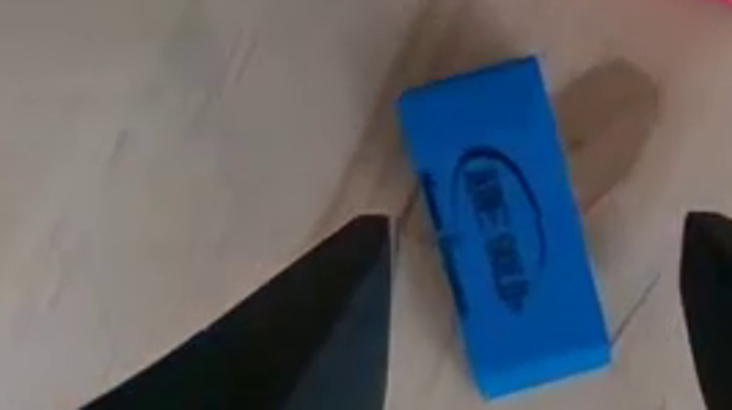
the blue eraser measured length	1.6 in.
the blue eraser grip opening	0.7 in.
